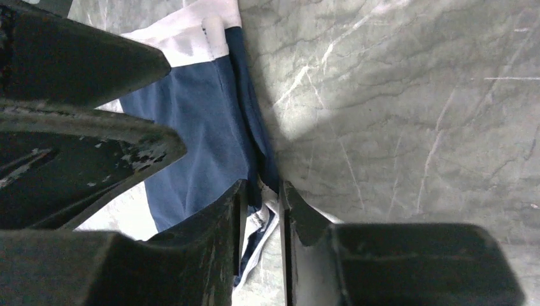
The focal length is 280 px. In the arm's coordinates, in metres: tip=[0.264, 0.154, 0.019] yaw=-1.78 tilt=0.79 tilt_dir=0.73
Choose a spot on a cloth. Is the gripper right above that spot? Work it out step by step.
Cloth: at (199, 101)
Where the gripper would land: (267, 184)
Error right in the image ~ -0.053 m
Error up in the image ~ 0.038 m
Image right, in the arm's axes = (cos(yaw), sin(yaw)) = (cos(-1.78), sin(-1.78)) = (-0.208, -0.978)
Image up, in the arm's axes = (-sin(yaw), cos(yaw)) = (0.978, -0.208)
Move = error right * image right + error up * image up = -0.053 * (-0.208, -0.978) + 0.038 * (0.978, -0.208) = (0.048, 0.044) m
Goal = tip + move = (0.264, 0.154) + (0.048, 0.044) = (0.312, 0.198) m
Length of the move = sqrt(0.048**2 + 0.044**2) = 0.065 m
Lined up (within 0.02 m)? 0.065 >= 0.02, so no
